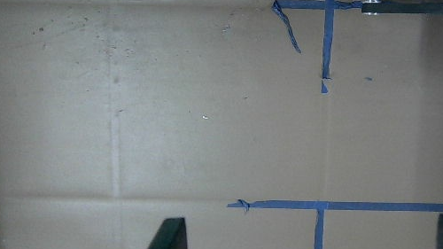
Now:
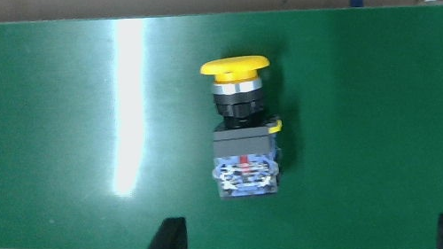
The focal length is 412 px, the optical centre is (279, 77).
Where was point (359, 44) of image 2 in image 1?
out of view
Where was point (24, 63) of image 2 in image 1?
out of view
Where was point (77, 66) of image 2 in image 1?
out of view
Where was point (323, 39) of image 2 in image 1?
out of view
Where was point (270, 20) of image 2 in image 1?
out of view
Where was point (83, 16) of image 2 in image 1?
out of view
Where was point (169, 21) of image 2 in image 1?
out of view
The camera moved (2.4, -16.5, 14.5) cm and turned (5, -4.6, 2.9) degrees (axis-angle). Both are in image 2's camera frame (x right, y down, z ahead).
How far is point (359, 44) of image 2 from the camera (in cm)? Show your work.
Match in image 1: out of view, so can't triangulate
Depth: about 24.9 cm
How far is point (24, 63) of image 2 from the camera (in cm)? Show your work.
Match in image 1: out of view, so can't triangulate
Depth: about 26.6 cm
